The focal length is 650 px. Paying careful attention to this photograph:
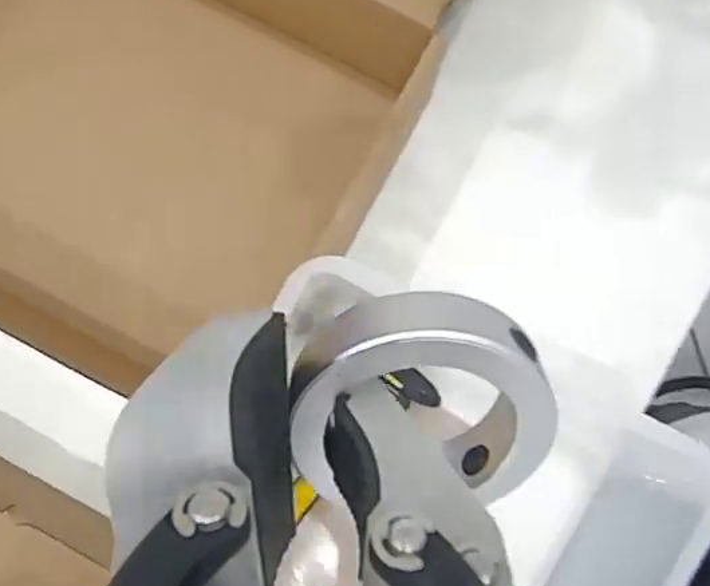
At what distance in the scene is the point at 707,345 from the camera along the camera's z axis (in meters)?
1.076

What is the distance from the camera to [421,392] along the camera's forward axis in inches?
13.35

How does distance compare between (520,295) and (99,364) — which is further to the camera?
(520,295)

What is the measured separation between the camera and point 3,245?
1.173 feet

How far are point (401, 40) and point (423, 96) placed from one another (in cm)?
2.9

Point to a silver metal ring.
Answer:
(446, 333)

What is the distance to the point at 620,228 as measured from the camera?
0.364 metres

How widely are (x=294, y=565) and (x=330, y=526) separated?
2.9cm

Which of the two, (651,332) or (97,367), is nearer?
(97,367)

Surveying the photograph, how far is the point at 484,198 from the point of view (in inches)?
14.39

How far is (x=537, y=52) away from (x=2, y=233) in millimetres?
317

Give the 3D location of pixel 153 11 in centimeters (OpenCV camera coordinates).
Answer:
(-11.4, -15.9, 37.6)

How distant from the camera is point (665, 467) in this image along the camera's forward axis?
11.12 inches

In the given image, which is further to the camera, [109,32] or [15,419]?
[109,32]

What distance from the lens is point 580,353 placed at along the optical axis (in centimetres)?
35.6

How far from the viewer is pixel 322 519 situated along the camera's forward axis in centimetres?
33.8

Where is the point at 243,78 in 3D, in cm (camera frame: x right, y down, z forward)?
(-6.3, -11.9, 37.2)

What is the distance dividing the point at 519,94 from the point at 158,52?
20.3 cm
